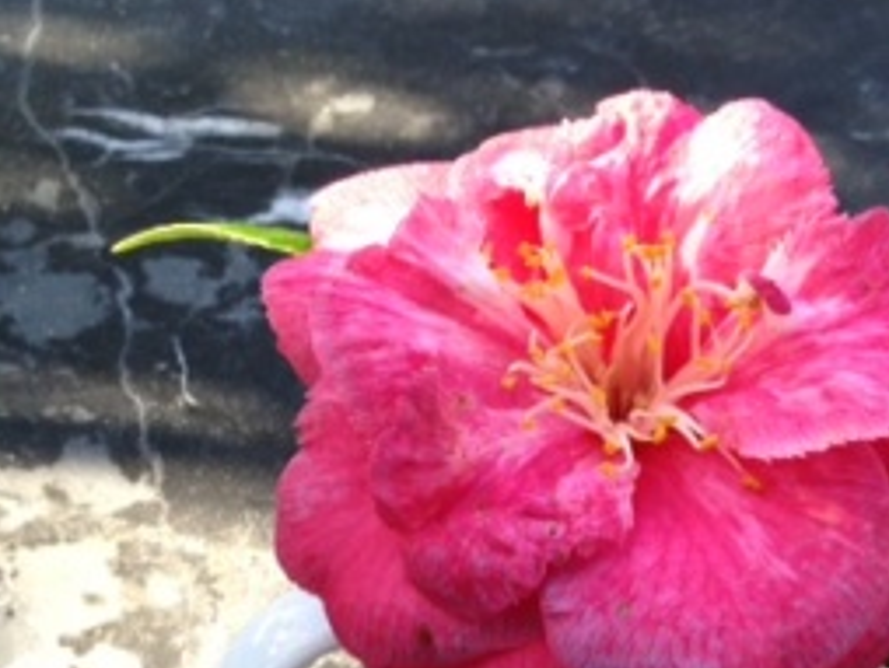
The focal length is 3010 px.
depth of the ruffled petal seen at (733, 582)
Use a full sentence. The camera is separated from the ruffled petal seen at (733, 582) by 41.5 cm.
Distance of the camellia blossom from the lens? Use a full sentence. Looking through the camera, the camellia blossom is about 42.8 cm away.
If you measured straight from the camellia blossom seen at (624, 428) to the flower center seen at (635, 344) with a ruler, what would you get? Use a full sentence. distance from the camellia blossom seen at (624, 428) to the flower center seen at (635, 344) is roughly 1.3 cm
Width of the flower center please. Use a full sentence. The flower center has a width of 3.3 cm.
